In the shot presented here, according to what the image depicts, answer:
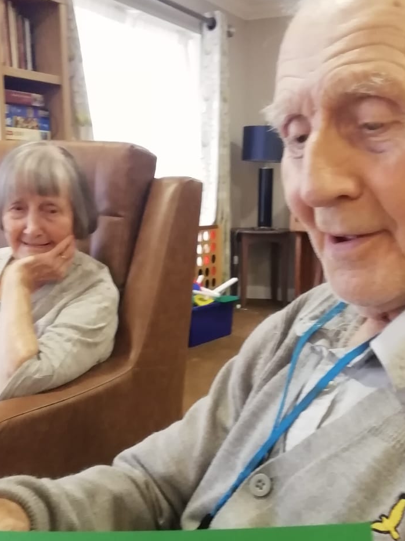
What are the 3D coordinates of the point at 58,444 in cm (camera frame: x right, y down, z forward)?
(-28, 34, 122)

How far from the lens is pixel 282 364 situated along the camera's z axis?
0.81 metres

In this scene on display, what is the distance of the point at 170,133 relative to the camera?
4.89 m

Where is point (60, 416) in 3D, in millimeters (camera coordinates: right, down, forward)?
(-274, 282, 1218)

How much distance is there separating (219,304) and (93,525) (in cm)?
316

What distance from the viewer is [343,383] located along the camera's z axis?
694mm

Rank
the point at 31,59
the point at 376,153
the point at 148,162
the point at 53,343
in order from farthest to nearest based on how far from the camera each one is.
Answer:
the point at 31,59 > the point at 148,162 > the point at 53,343 > the point at 376,153

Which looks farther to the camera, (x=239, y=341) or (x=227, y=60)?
(x=227, y=60)

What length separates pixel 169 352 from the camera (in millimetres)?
1582

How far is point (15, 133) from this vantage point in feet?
9.74

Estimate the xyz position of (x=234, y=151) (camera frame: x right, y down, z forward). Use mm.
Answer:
(290, -1049, 5739)

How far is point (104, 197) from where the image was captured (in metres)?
1.66

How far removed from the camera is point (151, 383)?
5.00 feet

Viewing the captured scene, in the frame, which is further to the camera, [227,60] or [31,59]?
[227,60]

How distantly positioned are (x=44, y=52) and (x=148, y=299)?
2178 mm

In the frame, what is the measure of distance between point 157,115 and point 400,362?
437 centimetres

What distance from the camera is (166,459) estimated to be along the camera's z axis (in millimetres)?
851

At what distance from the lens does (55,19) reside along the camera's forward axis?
3214 millimetres

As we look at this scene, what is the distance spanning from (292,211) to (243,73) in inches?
209

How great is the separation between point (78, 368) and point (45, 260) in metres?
0.28

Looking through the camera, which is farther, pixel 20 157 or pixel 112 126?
pixel 112 126

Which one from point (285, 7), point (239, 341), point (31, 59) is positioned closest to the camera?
point (285, 7)

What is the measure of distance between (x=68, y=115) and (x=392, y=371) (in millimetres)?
2982
